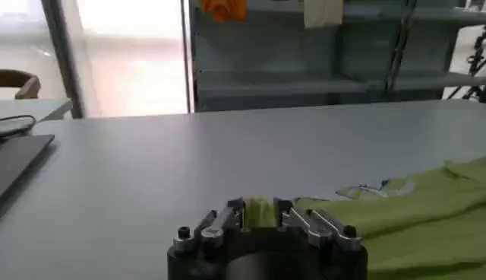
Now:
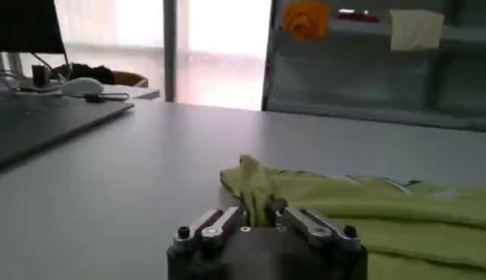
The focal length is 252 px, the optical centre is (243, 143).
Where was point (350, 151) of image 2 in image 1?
[314, 153]
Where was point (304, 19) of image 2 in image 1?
[223, 0]
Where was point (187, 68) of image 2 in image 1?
[87, 57]
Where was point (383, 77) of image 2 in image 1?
[297, 51]
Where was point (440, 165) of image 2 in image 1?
[384, 151]
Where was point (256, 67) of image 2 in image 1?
[170, 48]
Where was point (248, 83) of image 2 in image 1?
[166, 67]
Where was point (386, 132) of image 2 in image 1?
[329, 120]
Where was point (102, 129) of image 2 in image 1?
[31, 189]
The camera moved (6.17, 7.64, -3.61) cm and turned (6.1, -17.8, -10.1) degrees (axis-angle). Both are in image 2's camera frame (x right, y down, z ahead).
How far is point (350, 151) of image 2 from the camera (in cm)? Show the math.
Same point in image 1: (314, 153)
Lens distortion: small
With the camera's turn undone = (314, 153) rotated by (-6.1, 17.8, 10.1) degrees = (405, 206)
Parallax in x = 405 − 350 = 55 px
Pixels from centre = 405 − 243 = 162 px
Depth = (focal length × move right − pixels from centre × move ahead) / parallax = (252 × 6.17 − 162 × (-3.61)) / 55 = (1554.84 − (-584.82)) / 55 = 2139.66 / 55 = 38.9 cm
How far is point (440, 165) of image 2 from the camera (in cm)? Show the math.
Same point in image 1: (384, 151)
Lens distortion: small
With the camera's turn undone = (384, 151) rotated by (-6.1, 17.8, 10.1) degrees = (509, 225)
Parallax in x = 509 − 440 = 69 px
Pixels from centre = 509 − 243 = 266 px
Depth = (focal length × move right − pixels from centre × move ahead) / parallax = (252 × 6.17 − 266 × (-3.61)) / 69 = (1554.84 − (-960.26)) / 69 = 2515.1 / 69 = 36.5 cm
